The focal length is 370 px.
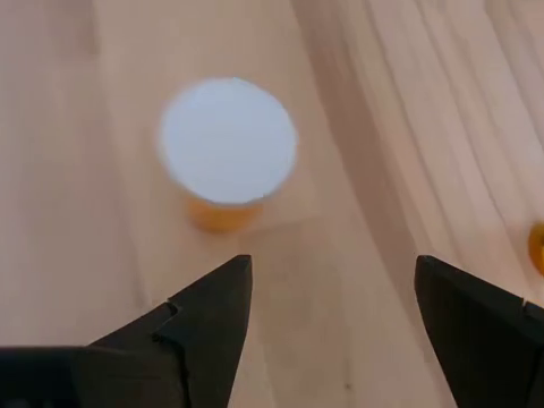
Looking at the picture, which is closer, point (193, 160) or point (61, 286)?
point (193, 160)

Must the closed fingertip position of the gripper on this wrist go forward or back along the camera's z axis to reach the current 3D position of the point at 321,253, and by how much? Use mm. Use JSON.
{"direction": "forward", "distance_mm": 79}

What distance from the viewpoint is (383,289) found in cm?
18.6

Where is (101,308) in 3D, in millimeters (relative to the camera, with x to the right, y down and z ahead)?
(-73, 45, 165)

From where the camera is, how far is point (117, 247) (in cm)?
17.2

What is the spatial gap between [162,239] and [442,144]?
16.8cm

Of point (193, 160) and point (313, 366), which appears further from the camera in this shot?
point (313, 366)

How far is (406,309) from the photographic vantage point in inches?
7.29

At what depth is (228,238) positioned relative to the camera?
18.0 centimetres

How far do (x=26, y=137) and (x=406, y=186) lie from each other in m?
0.192

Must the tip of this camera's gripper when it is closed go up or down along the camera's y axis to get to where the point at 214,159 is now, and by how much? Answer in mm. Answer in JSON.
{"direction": "up", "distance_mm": 34}

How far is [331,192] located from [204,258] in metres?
0.074

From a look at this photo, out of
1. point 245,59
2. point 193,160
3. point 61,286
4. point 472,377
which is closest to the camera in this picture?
point 472,377

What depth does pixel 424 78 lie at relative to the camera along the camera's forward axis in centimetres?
22.6

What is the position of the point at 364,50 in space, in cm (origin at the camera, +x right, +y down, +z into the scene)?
(5.8, -9.5, 22.4)

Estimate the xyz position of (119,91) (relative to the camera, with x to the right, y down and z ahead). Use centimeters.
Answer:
(-7.6, -5.7, 19.2)

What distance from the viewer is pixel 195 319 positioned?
0.221 feet

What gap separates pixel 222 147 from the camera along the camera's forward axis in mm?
123

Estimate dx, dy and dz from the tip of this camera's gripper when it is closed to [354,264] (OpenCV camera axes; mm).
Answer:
(22, 12, 80)

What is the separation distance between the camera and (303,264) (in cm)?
18.3

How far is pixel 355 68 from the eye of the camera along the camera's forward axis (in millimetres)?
219

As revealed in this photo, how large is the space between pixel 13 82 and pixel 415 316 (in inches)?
9.01

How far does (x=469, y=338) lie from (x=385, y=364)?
0.115 m

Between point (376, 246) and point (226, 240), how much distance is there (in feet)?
0.259

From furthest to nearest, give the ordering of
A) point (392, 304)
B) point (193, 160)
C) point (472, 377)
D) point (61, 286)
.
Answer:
point (392, 304) → point (61, 286) → point (193, 160) → point (472, 377)

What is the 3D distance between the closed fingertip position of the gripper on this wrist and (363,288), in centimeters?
8.5

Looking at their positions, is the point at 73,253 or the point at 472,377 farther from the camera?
the point at 73,253
